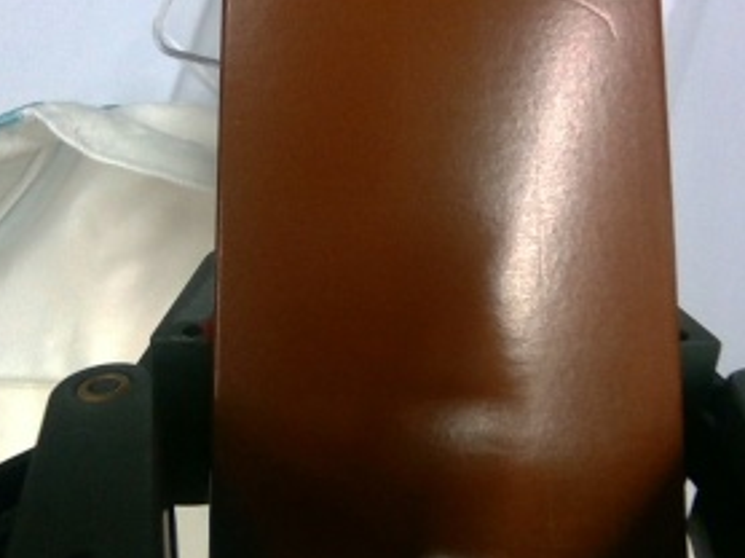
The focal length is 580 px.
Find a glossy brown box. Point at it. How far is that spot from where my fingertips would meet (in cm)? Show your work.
Where the fingertips would meet: pixel (403, 304), depth ≈ 11.4 cm
Glossy brown box: pixel (451, 393), depth ≈ 7.0 cm
Forward = object depth − fingertip depth = 7.0 − 11.4 = -4.4 cm
Right of the fingertips ≈ 0.2 cm
Down from the fingertips ≈ 0.8 cm
Distance = √(forward² + right² + down²) = √((-4.4)² + 0.2² + 0.8²) = 4.5 cm
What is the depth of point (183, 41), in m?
0.288
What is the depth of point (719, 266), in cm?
23.9
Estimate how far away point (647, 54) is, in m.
0.074
